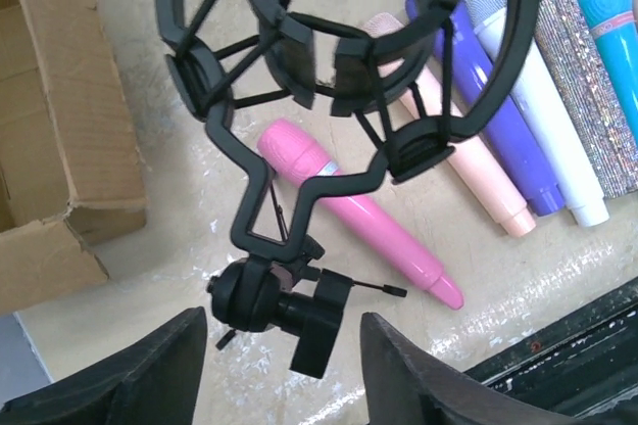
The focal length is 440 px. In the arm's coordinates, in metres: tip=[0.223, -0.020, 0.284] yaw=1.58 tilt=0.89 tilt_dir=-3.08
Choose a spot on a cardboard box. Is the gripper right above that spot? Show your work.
Cardboard box: pixel (5, 179)
Where the gripper would land: (283, 320)
Gap right in the picture ≈ -0.307 m
Gap up in the picture ≈ 0.105 m
Picture right, in the arm's axes = (cos(yaw), sin(yaw)) = (cos(1.58), sin(1.58)) = (-0.009, 1.000)
Picture up, in the arm's axes = (-sin(yaw), cos(yaw)) = (-1.000, -0.009)
Move = gap right × picture right + gap up × picture up = -0.307 × (-0.009, 1.000) + 0.105 × (-1.000, -0.009) = (-0.102, -0.308) m
New position = tip + move = (0.223, -0.020) + (-0.102, -0.308) = (0.121, -0.328) m
Distance to move = √((-0.102)² + (-0.308)²) = 0.324 m
Lined up (within 0.02 m)? 0.324 ≥ 0.02, so no
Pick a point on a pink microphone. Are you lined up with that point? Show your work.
Pink microphone: pixel (291, 150)
Where the gripper would land: (283, 320)
Gap right in the picture ≈ -0.019 m
Gap up in the picture ≈ 0.119 m
Picture right, in the arm's axes = (cos(yaw), sin(yaw)) = (cos(1.58), sin(1.58)) = (-0.009, 1.000)
Picture up, in the arm's axes = (-sin(yaw), cos(yaw)) = (-1.000, -0.009)
Move = gap right × picture right + gap up × picture up = -0.019 × (-0.009, 1.000) + 0.119 × (-1.000, -0.009) = (-0.119, -0.020) m
New position = tip + move = (0.223, -0.020) + (-0.119, -0.020) = (0.104, -0.040) m
Distance to move = √((-0.119)² + (-0.020)²) = 0.121 m
Lined up (within 0.02 m)? 0.121 ≥ 0.02, so no
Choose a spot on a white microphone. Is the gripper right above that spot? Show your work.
White microphone: pixel (535, 91)
Where the gripper would land: (283, 320)
Gap right in the picture ≈ 0.195 m
Gap up in the picture ≈ 0.173 m
Picture right, in the arm's axes = (cos(yaw), sin(yaw)) = (cos(1.58), sin(1.58)) = (-0.009, 1.000)
Picture up, in the arm's axes = (-sin(yaw), cos(yaw)) = (-1.000, -0.009)
Move = gap right × picture right + gap up × picture up = 0.195 × (-0.009, 1.000) + 0.173 × (-1.000, -0.009) = (-0.175, 0.193) m
New position = tip + move = (0.223, -0.020) + (-0.175, 0.193) = (0.048, 0.173) m
Distance to move = √((-0.175)² + 0.193²) = 0.261 m
Lined up (within 0.02 m)? 0.261 ≥ 0.02, so no
